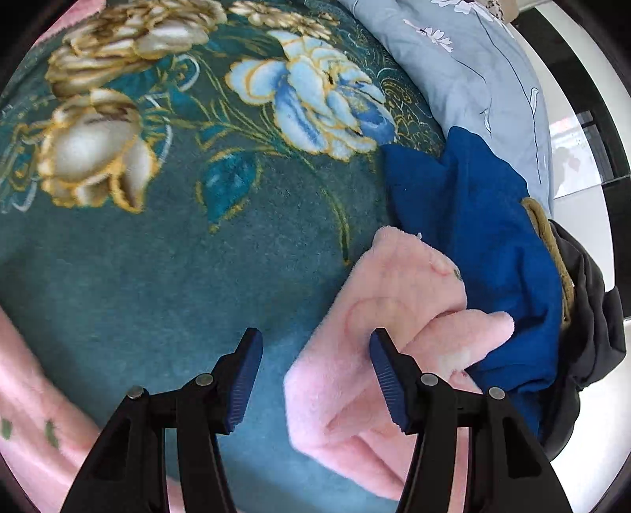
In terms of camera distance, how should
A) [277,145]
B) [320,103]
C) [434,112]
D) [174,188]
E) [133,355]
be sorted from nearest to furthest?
[133,355] → [174,188] → [277,145] → [320,103] → [434,112]

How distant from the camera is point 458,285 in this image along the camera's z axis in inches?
5.98

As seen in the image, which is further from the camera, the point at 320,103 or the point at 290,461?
the point at 320,103

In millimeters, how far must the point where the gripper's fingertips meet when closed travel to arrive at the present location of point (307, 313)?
19

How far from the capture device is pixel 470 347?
12.5 centimetres

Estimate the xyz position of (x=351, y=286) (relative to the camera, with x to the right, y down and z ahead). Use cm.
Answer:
(2.1, 0.9, 13.8)

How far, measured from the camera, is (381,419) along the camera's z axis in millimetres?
110

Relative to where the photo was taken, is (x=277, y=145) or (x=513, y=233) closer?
(x=277, y=145)

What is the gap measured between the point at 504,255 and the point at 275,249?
0.23 m

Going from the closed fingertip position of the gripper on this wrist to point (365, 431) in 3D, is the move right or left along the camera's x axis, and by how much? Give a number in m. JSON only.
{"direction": "right", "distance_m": 0.029}

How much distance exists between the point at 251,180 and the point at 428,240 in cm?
15.0

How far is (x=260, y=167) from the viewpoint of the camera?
14.7cm

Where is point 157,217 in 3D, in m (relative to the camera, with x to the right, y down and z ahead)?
(-0.086, -0.030, 0.110)

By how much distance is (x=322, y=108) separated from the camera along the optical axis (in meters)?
0.19

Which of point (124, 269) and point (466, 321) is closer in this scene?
point (124, 269)

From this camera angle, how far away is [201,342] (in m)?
0.11

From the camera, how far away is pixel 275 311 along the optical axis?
0.447 ft

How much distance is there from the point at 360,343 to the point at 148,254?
121 mm

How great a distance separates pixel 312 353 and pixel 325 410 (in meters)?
0.03

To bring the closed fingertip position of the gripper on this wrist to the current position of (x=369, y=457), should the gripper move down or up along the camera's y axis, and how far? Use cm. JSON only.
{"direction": "down", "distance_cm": 7.2}

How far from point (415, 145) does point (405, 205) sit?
12.7 cm

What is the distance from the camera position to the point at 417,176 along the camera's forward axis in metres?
0.20

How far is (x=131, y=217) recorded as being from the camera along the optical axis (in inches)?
4.03

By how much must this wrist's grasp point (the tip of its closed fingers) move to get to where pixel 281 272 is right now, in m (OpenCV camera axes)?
(-0.019, -0.034, 0.012)

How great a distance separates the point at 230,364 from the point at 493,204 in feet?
0.94

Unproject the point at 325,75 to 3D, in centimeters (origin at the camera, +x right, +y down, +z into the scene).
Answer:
(1.3, -21.4, 20.0)

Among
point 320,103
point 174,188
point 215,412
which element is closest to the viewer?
point 215,412
